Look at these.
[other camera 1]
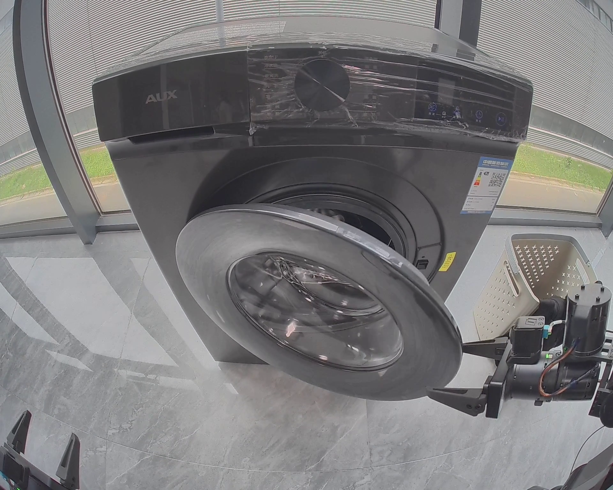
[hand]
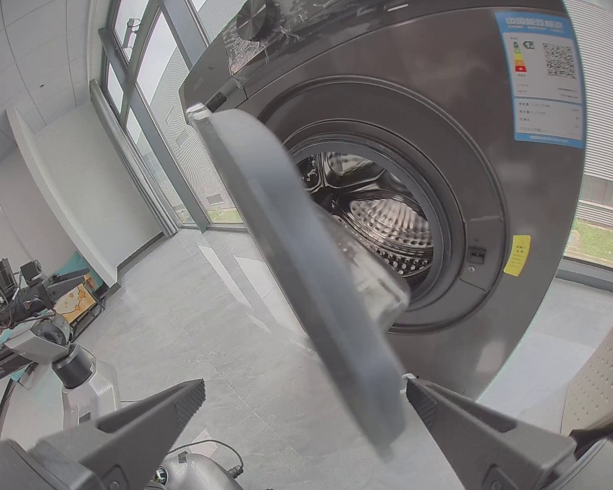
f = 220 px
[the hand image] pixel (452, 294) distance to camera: 27.1 cm
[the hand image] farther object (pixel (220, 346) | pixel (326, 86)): pixel (220, 346)
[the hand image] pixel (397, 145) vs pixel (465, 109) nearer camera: pixel (465, 109)
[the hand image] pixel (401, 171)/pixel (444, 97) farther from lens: pixel (401, 171)
